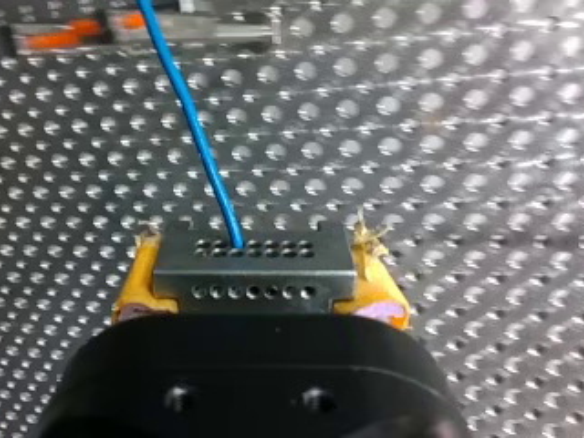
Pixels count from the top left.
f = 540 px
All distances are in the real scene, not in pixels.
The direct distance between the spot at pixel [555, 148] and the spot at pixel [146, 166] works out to 8.4 in.
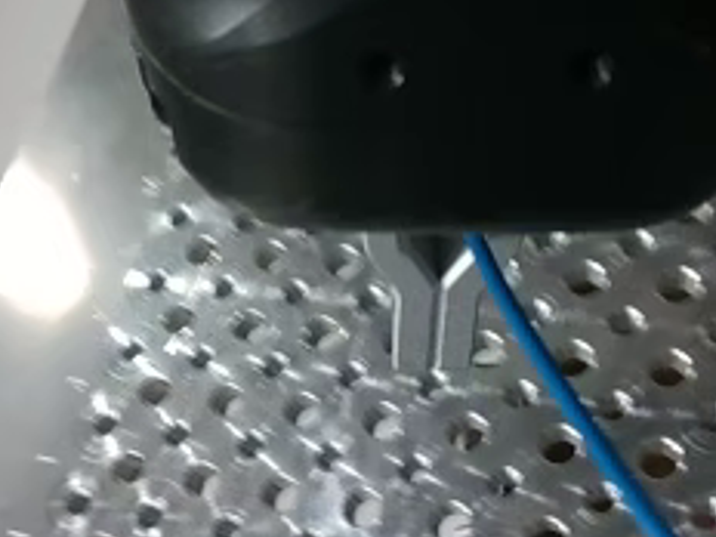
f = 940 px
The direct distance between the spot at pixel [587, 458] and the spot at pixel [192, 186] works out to 5.1 in.
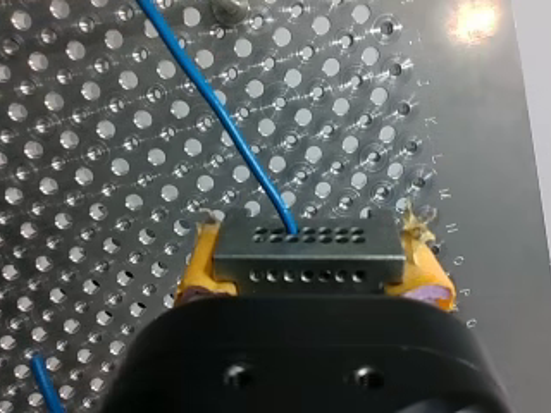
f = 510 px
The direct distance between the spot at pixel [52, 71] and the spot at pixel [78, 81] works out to 0.5 in.
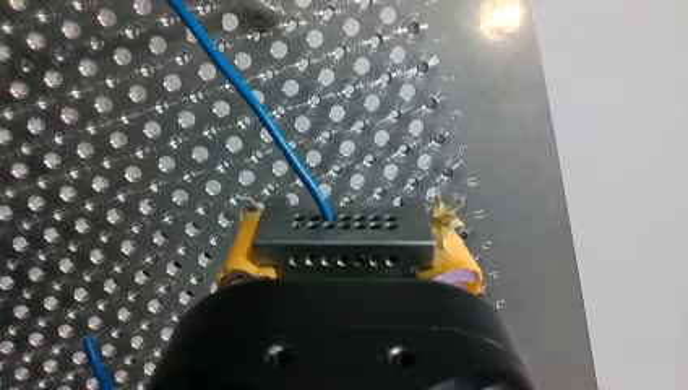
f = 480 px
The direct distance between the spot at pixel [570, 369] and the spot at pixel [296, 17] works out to 10.7 in.
